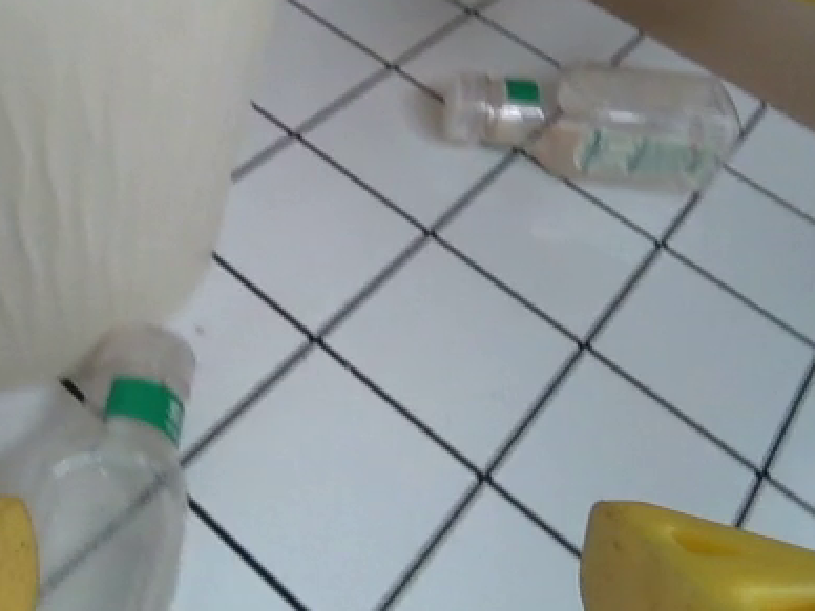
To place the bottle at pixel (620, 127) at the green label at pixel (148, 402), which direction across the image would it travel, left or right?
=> Left.
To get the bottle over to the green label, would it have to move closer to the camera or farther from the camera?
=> Closer.
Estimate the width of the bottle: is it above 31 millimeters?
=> Yes.
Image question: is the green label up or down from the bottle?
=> Down.
